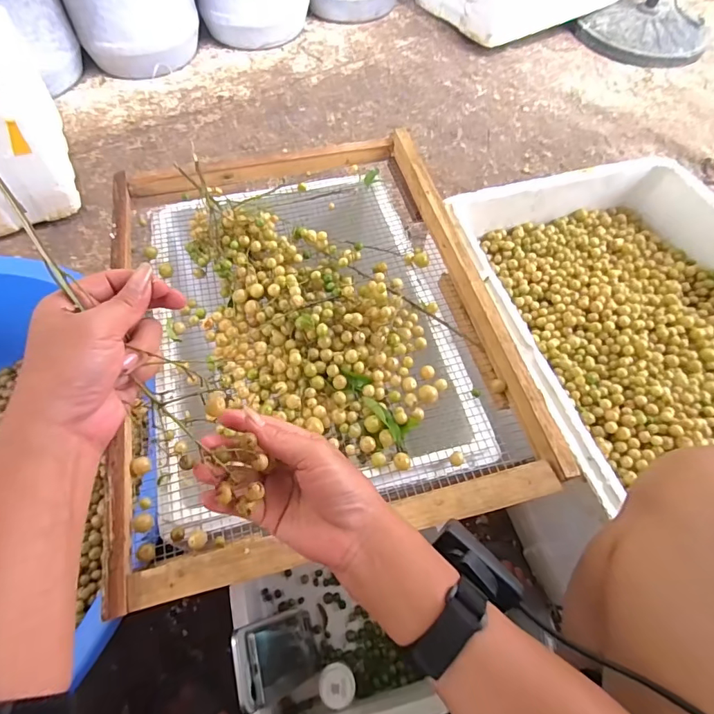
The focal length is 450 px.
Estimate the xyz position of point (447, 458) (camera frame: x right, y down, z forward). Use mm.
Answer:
(96, 108, 501)

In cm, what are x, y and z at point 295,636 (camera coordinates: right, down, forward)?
(-9.1, 40.1, 66.8)

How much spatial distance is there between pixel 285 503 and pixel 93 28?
4.823 ft

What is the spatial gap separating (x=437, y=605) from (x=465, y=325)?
0.362 m

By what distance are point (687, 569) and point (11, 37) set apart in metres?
1.545

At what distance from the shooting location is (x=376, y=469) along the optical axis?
492 millimetres

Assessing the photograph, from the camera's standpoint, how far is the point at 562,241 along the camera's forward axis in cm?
79.7

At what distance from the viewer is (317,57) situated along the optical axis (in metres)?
1.406

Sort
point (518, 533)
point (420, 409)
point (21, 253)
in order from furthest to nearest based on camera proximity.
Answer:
point (21, 253) > point (518, 533) > point (420, 409)

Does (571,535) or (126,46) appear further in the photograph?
(126,46)

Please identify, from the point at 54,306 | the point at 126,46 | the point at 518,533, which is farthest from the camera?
the point at 126,46

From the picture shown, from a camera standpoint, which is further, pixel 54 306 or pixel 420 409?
pixel 420 409

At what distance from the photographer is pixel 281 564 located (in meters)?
0.428

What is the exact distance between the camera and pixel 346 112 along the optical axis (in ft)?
4.260

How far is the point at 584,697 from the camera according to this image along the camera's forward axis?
30.0 centimetres

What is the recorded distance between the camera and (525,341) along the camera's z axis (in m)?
0.605

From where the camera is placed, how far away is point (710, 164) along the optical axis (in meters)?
1.290

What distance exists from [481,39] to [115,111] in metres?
1.201

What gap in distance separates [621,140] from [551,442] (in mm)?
1243

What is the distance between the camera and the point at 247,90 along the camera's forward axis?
51.33 inches

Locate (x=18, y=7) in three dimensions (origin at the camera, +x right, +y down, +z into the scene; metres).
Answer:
(-0.836, -0.864, 0.983)

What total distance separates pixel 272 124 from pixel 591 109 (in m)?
0.996
